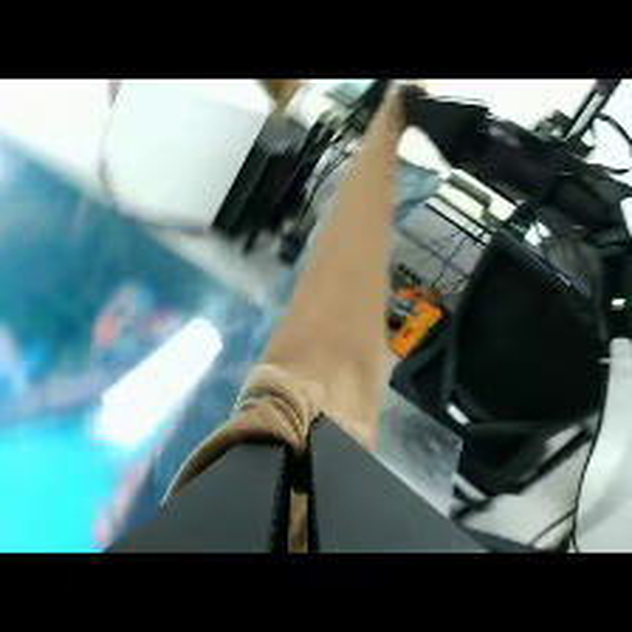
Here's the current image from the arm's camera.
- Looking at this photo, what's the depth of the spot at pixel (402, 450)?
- 1.204 m
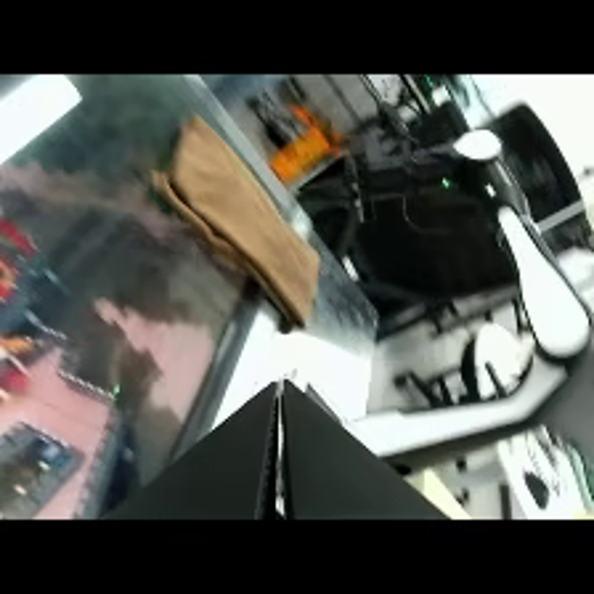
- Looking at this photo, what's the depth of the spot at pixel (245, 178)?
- 1.029 m
